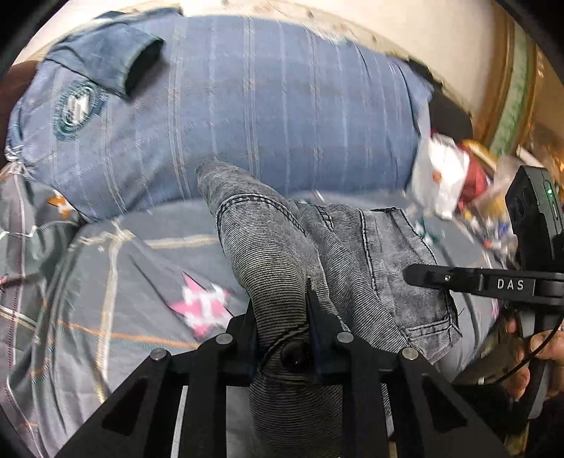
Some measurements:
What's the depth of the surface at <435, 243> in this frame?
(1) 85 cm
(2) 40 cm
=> 2
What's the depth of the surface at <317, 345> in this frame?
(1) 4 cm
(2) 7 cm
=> 2
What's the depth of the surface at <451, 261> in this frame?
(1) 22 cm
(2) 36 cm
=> 2
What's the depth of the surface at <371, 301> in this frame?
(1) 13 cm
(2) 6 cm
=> 1
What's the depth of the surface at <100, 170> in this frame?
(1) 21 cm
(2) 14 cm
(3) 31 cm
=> 3
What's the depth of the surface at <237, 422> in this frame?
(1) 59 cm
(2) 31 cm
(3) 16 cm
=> 3
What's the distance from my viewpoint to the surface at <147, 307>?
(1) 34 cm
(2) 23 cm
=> 2
